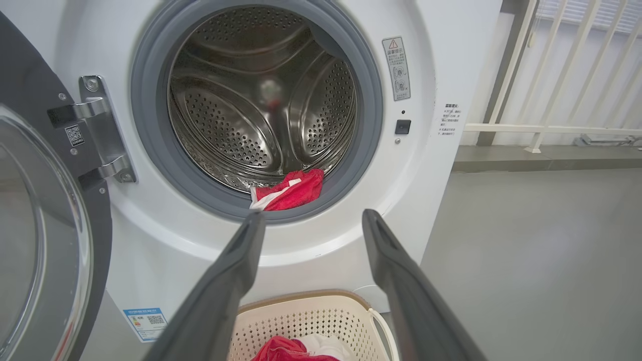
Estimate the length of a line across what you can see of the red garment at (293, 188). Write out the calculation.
Physical size ≈ 12.6 cm
Endpoints: (251, 202), (322, 180)
Size in the image = √((322 - 251)² + (202 - 180)²) = 74 px
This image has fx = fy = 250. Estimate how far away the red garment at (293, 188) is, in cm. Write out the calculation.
Distance from the camera = focal length · physical size / size in the image = 250 · 12.6 / 74 = 42.6 cm
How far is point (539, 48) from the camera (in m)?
1.32
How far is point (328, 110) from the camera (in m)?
0.68
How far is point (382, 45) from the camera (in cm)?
30.7
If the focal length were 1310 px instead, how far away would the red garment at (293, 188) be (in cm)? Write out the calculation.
Distance from the camera = focal length · physical size / size in the image = 1310 · 12.6 / 74 = 223.1 cm
